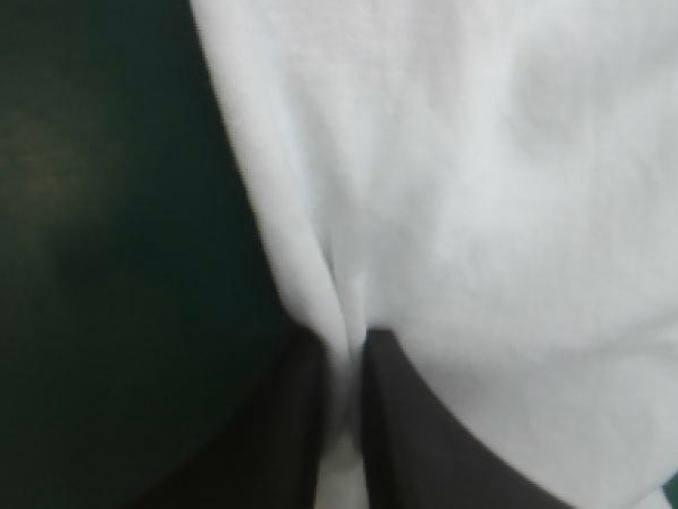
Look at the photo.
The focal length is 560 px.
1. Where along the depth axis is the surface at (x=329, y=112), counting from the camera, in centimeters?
10.3
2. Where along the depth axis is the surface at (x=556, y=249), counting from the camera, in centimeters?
11.6
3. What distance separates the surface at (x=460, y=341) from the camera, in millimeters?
118
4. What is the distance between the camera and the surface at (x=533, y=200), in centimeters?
11.4
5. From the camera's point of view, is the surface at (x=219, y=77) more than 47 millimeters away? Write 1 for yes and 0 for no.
1
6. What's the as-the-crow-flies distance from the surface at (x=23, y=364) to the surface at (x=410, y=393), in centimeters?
7.9
